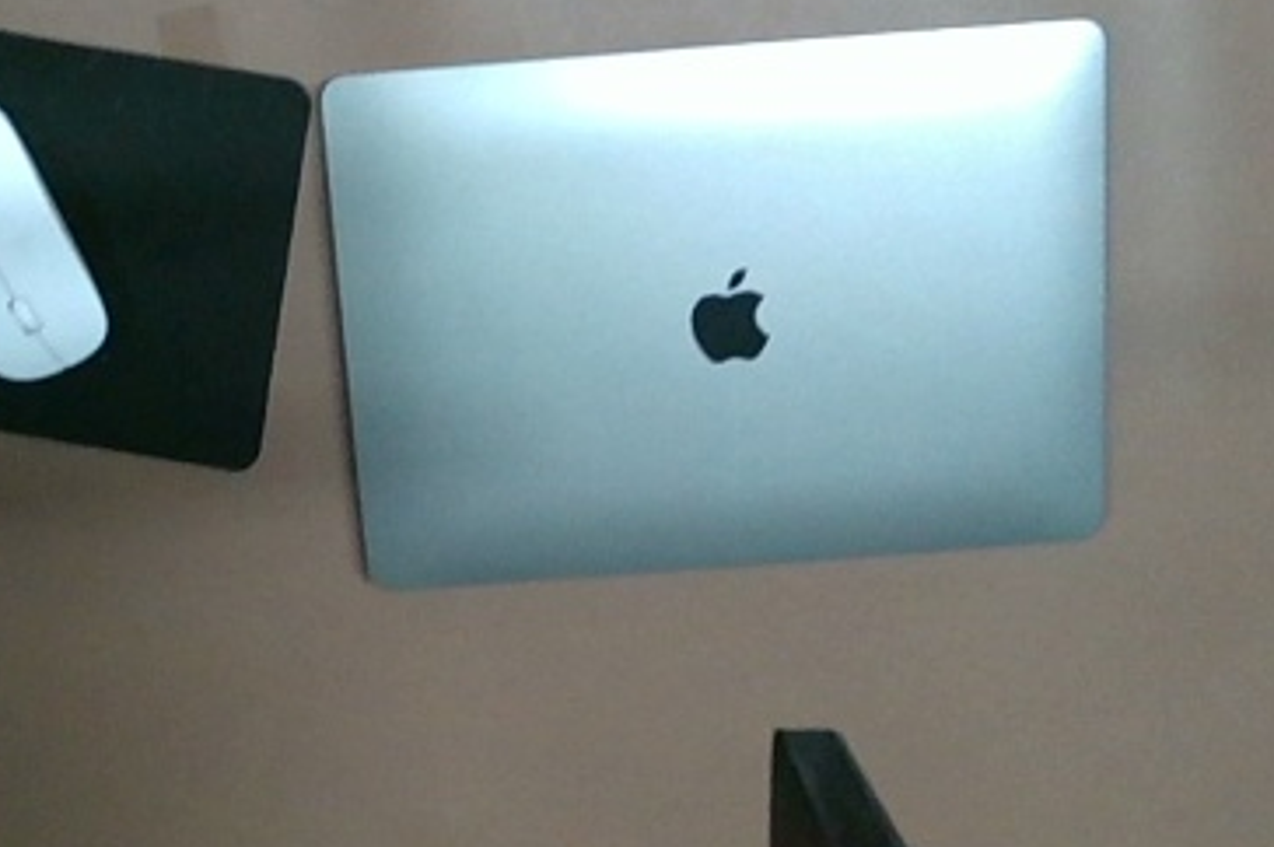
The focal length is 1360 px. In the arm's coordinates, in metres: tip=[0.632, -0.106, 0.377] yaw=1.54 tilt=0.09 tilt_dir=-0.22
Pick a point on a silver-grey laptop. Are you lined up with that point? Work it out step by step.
Silver-grey laptop: at (726, 302)
Spot straight below the gripper: (456, 240)
Offset right in the picture ≈ 0.106 m
Offset up in the picture ≈ -0.027 m
Picture right, in the arm's axes = (cos(yaw), sin(yaw)) = (cos(1.54), sin(1.54)) = (0.031, 1.000)
Picture up, in the arm's axes = (-sin(yaw), cos(yaw)) = (-1.000, 0.031)
Move = offset right × picture right + offset up × picture up = 0.106 × (0.031, 1.000) + (-0.027) × (-1.000, 0.031) = (0.030, 0.105) m
New position = tip + move = (0.632, -0.106) + (0.030, 0.105) = (0.662, -0.001) m
Length of the move = √(0.030² + 0.105²) = 0.109 m
Lined up (within 0.02 m)? 0.109 ≥ 0.02, so no
